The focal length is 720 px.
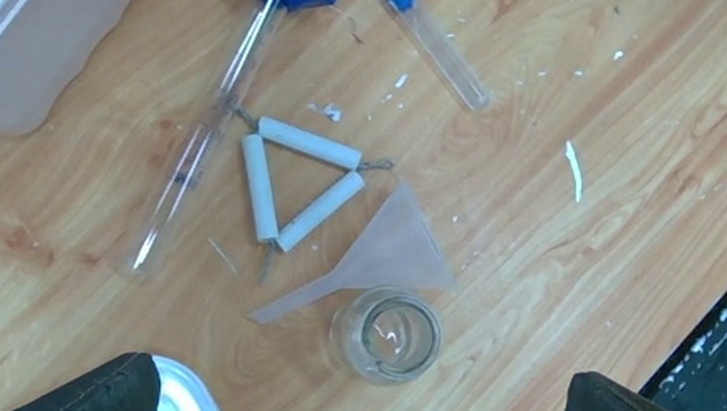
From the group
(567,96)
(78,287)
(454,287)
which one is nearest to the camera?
(78,287)

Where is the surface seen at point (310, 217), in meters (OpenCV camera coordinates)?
(-0.027, 0.007, 0.365)

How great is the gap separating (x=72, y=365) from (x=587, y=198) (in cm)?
28.4

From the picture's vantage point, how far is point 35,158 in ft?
1.180

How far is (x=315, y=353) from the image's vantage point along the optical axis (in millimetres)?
362

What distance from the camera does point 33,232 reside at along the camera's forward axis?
1.159 feet

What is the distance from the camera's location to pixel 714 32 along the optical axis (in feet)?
1.385

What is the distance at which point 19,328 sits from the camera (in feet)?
1.132

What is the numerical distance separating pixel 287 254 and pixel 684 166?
228 millimetres

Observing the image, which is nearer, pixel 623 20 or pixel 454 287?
pixel 454 287

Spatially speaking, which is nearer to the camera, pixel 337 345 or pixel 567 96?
pixel 337 345

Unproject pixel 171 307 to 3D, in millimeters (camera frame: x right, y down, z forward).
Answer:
(-97, 52, 357)

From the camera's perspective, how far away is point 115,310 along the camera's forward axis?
1.157ft

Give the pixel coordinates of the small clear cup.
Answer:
[386,333]

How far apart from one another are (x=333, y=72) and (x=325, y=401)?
172 millimetres

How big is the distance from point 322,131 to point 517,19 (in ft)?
0.415

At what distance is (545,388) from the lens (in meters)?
0.376

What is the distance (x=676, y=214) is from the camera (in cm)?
40.2
